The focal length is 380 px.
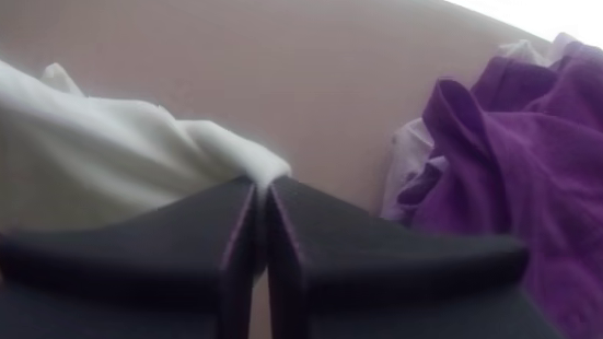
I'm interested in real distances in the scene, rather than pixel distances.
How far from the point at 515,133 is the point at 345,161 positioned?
19.8cm

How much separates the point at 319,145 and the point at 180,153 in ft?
0.84

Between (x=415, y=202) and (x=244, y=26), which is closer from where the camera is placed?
(x=415, y=202)

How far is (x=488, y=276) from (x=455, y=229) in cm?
13.7

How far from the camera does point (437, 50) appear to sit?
1.229ft

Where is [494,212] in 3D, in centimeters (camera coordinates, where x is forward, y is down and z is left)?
(16.1, 2.4, -9.0)

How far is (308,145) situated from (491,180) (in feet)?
0.72

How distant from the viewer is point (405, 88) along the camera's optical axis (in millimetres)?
369

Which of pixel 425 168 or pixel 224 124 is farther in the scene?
pixel 224 124

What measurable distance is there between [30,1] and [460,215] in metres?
0.70

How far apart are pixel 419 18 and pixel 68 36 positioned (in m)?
0.48

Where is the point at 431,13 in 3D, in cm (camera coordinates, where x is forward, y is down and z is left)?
(38.6, -17.0, -15.4)

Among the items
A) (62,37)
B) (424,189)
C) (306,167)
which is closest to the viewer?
(424,189)

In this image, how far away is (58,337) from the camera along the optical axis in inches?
1.30

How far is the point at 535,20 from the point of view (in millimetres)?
450

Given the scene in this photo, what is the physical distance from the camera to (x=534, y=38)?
363mm

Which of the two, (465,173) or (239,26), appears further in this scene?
(239,26)

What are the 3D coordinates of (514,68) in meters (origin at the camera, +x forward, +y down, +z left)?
(0.253, -0.069, -0.169)

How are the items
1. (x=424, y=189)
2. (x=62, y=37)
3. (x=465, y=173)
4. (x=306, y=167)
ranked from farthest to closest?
1. (x=62, y=37)
2. (x=306, y=167)
3. (x=424, y=189)
4. (x=465, y=173)

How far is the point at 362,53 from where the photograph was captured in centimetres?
38.4

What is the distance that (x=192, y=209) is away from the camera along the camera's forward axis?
69 millimetres

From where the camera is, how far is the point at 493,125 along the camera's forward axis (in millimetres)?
171

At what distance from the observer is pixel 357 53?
38.5cm
